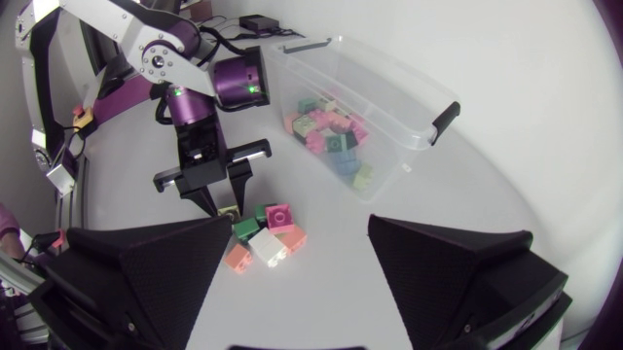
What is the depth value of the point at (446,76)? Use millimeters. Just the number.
482
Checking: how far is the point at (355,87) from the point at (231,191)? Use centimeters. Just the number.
31.3
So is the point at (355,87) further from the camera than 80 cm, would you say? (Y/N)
N
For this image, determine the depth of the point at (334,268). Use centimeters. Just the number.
28.0
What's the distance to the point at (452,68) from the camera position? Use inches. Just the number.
17.9
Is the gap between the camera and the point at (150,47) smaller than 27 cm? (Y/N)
Y
